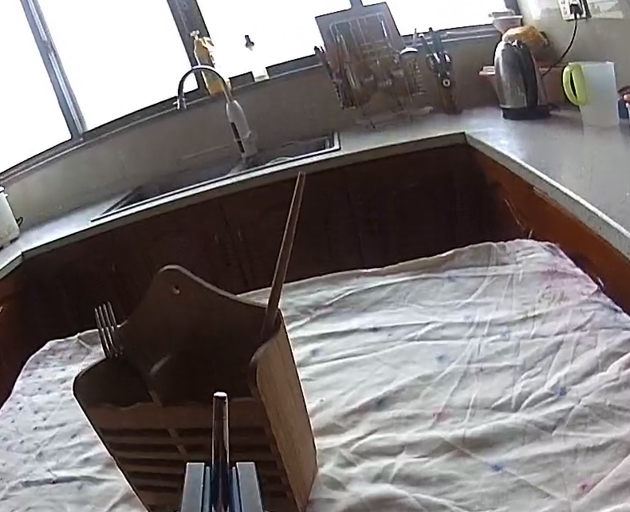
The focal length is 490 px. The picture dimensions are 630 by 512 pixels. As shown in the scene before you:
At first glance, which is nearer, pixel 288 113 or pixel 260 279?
pixel 260 279

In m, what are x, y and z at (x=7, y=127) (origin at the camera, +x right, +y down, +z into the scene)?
(-1.446, -0.706, 2.020)

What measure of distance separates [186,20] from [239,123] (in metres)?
0.604

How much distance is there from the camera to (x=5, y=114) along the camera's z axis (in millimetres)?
1996

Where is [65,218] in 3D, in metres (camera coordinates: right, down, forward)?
(-0.974, -0.181, 1.780)

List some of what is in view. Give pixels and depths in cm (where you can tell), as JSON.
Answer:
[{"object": "thin metal chopstick", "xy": [220, 441]}, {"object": "flowery white tablecloth", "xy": [523, 441], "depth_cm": 34.4}]

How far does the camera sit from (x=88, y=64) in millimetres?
1941

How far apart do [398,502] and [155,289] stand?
0.236 metres

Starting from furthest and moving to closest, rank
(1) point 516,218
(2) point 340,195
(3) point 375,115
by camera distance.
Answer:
(3) point 375,115, (2) point 340,195, (1) point 516,218

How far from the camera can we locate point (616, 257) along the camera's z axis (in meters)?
0.561

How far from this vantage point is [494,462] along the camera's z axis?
1.090 feet

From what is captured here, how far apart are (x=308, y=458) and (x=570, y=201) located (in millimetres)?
563

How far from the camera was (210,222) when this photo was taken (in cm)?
138.5

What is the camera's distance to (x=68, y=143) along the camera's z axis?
6.625 ft

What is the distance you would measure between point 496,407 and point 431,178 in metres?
0.994

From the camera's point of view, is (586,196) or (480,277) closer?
(480,277)

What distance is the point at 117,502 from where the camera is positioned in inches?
14.48

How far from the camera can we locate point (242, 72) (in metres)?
1.855
